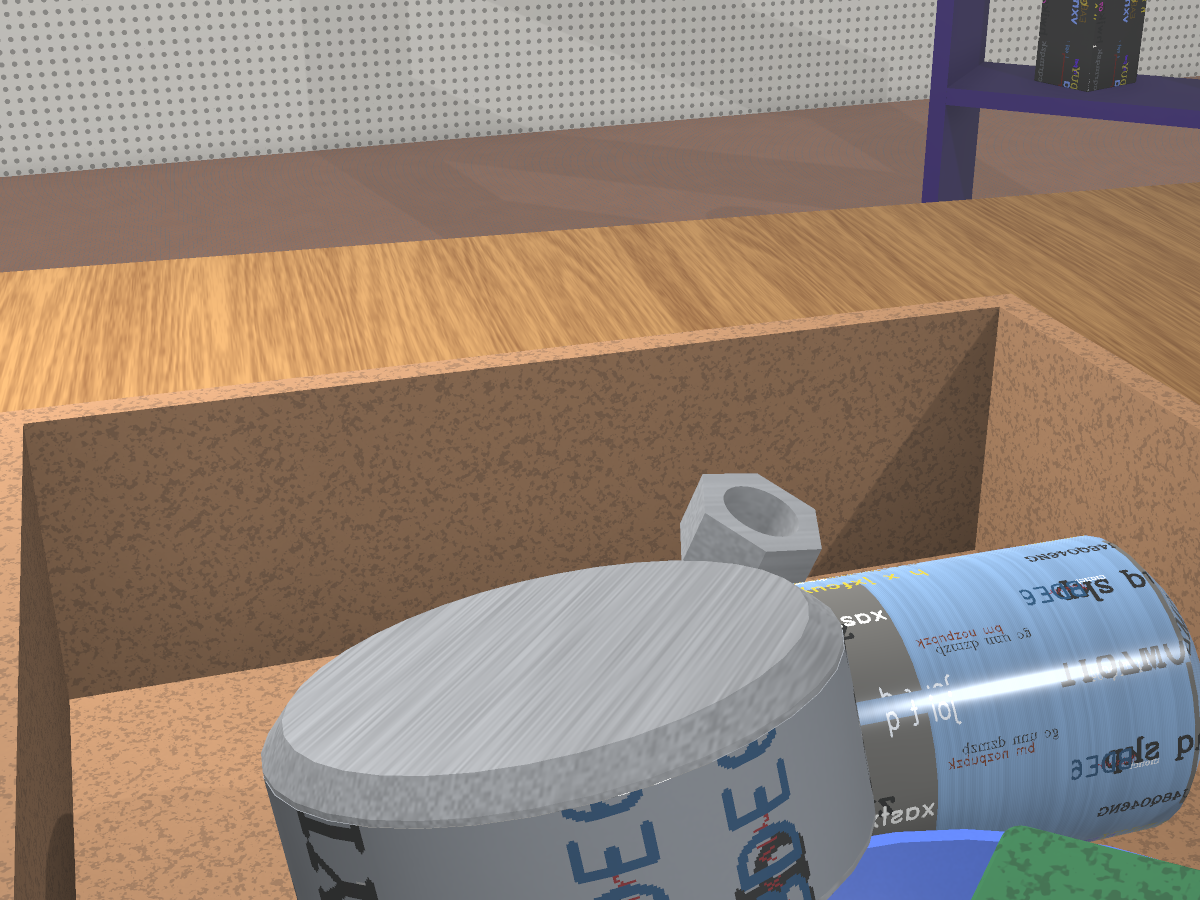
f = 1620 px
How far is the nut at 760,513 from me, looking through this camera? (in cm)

~34.6 cm

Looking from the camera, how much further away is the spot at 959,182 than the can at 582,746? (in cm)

~158.6 cm

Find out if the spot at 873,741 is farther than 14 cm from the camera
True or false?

true

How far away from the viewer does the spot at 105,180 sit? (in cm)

~335.4 cm

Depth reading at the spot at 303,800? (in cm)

~20.9 cm

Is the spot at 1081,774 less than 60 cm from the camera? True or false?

true

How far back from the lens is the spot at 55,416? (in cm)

~36.1 cm

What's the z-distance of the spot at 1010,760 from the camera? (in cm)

~29.6 cm

